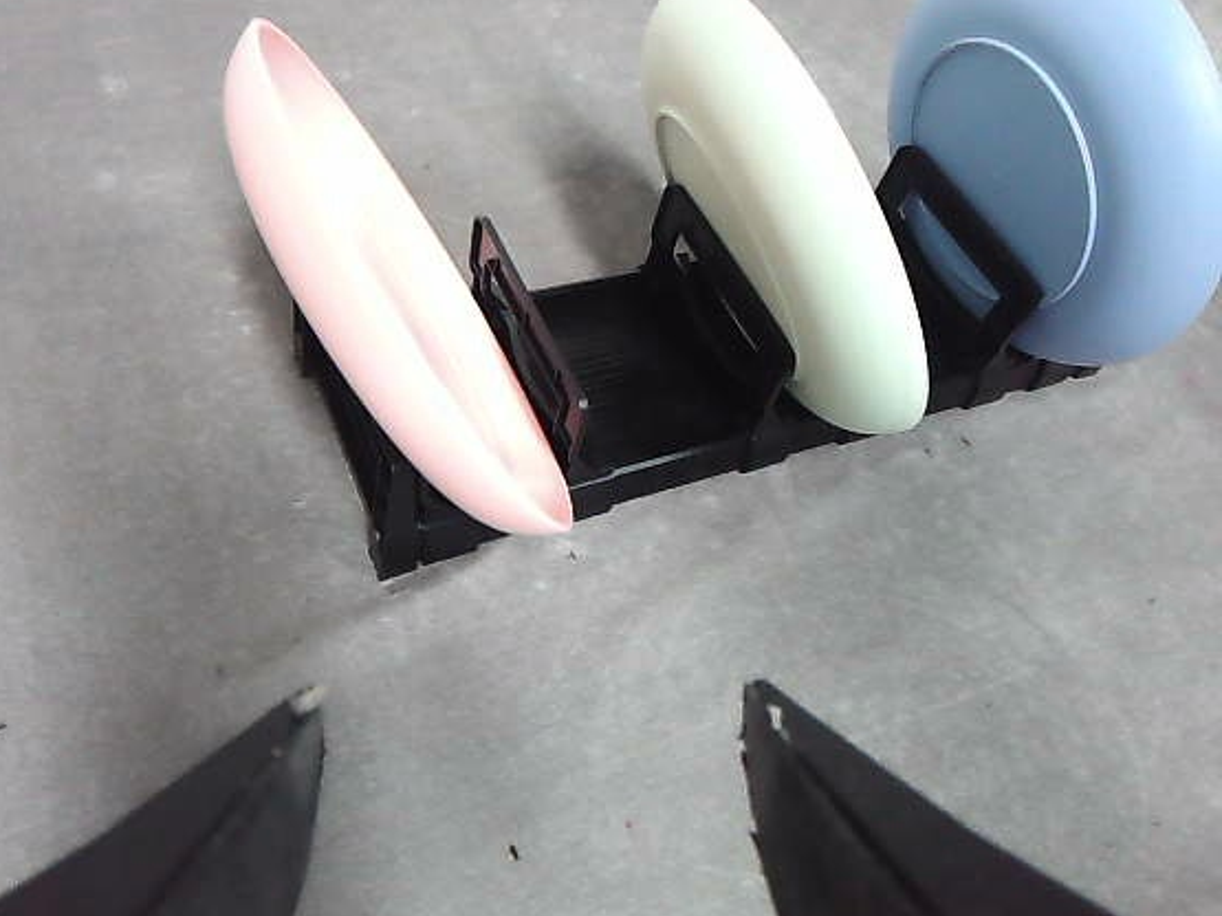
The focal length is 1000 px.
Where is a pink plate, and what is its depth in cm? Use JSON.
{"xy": [377, 287], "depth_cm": 27.0}
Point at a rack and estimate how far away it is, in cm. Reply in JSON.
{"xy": [657, 366], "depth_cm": 47.1}
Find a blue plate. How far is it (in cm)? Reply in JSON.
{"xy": [1057, 84], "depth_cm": 35.8}
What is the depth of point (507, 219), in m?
0.522
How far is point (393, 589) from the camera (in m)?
0.395
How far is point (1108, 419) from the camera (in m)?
0.514
